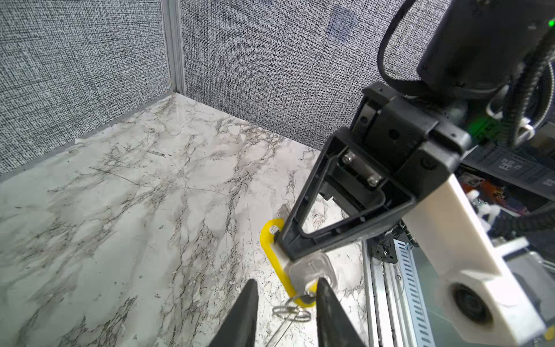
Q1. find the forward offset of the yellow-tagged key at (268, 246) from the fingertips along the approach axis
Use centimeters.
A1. About 2.2 cm along the axis.

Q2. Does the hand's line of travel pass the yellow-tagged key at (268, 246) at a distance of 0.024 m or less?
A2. yes

